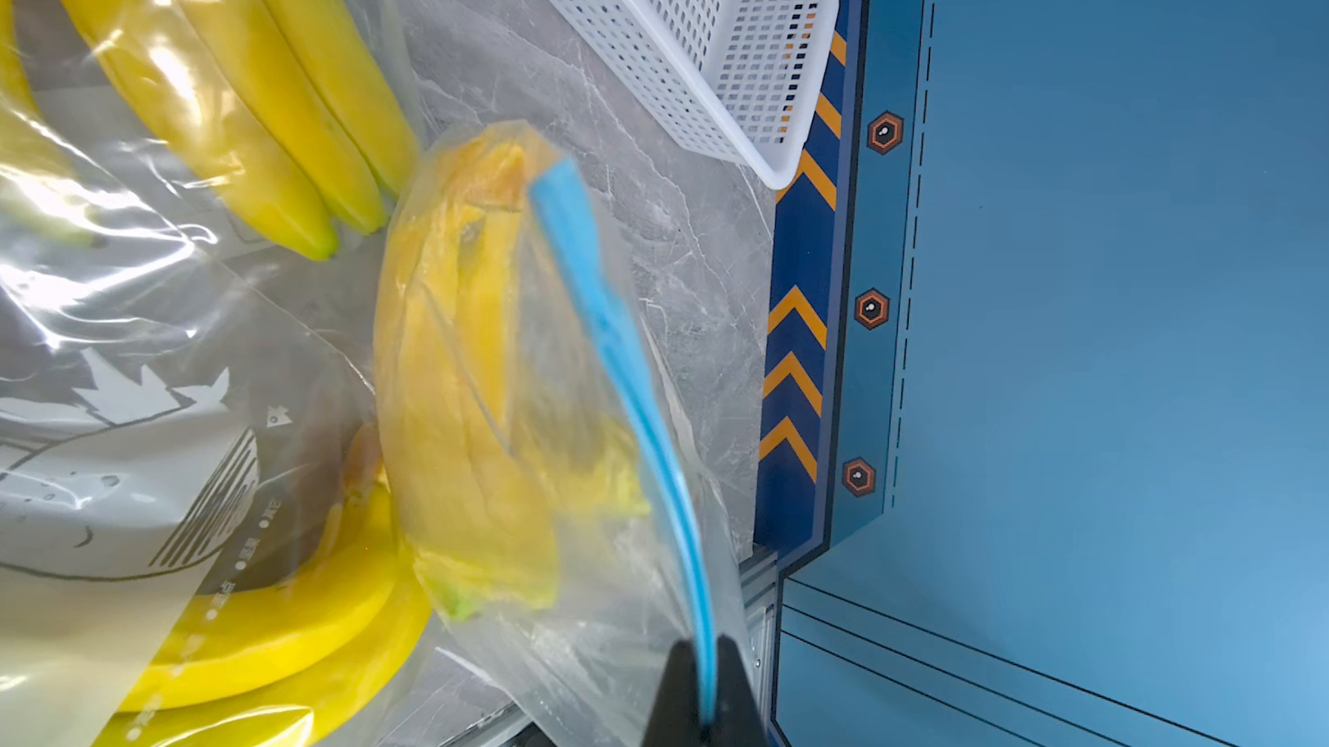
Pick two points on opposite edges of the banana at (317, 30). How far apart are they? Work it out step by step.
Real size: about 3.1 cm
Endpoints: (289, 44), (350, 15)
Size in the image = sqrt((350 - 289)^2 + (44 - 15)^2) = 68 px
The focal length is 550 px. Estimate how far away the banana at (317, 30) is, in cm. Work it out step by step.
Depth = focal length * real size / size in the image = 550 * 3.1 / 68 = 25.1 cm
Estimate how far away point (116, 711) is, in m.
0.180
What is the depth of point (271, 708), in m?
0.219
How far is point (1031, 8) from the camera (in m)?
0.572
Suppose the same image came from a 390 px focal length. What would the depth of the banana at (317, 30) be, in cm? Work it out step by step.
Depth = focal length * real size / size in the image = 390 * 3.1 / 68 = 17.8 cm
